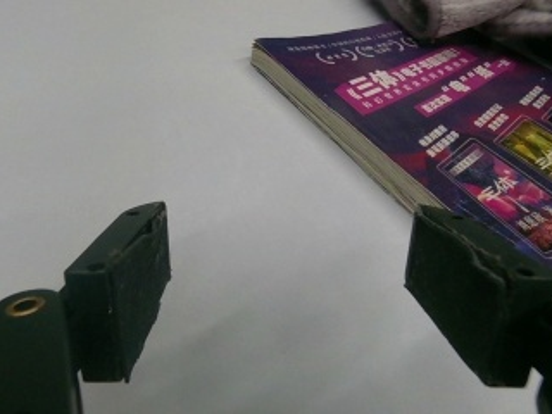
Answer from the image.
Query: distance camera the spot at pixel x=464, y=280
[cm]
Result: Approximately 7.9 centimetres.
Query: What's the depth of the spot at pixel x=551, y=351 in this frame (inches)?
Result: 2.6 inches, roughly.
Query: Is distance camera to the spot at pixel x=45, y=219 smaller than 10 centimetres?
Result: Nope.
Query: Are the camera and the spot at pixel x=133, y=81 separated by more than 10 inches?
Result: Nope.
